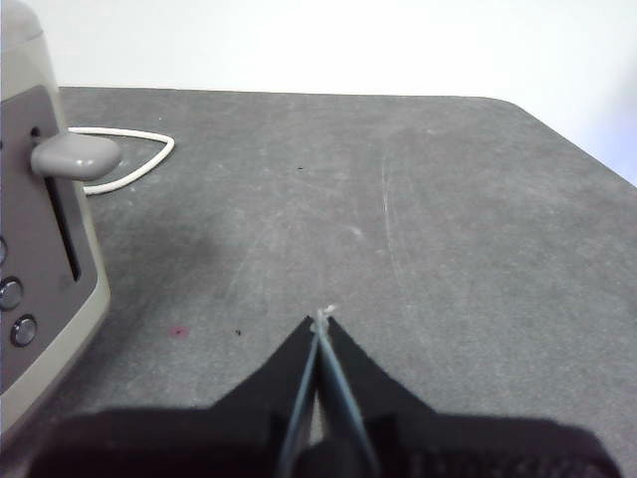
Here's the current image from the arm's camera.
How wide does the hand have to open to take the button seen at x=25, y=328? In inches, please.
0.4
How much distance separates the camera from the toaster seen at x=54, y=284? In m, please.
0.210
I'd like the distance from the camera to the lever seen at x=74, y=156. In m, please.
0.186
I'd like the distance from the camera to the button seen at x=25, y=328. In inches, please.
7.6
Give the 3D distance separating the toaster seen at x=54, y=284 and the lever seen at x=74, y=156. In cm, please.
6.4
